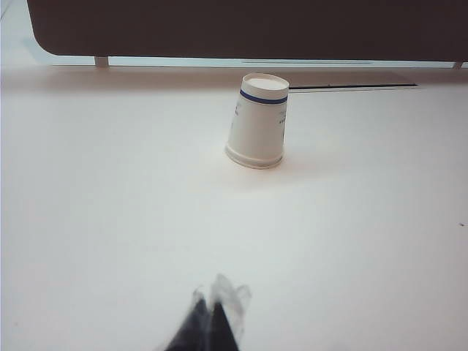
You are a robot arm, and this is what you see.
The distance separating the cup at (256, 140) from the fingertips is 0.306 metres.
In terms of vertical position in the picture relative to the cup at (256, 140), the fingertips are further down.
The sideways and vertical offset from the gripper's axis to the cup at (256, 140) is 0.025 metres right and 0.073 metres down.
